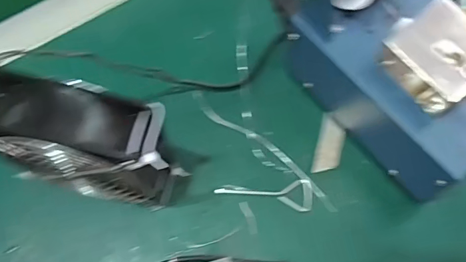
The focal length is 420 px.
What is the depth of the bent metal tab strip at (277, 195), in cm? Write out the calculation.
Endpoints: (213, 193), (314, 193)
Actual size ≈ 8.8 cm
Apparent size = 314 − 213 = 101 px
Distance = focal length × actual size ÷ apparent size = 420 × 8.8 ÷ 101 = 36.6 cm
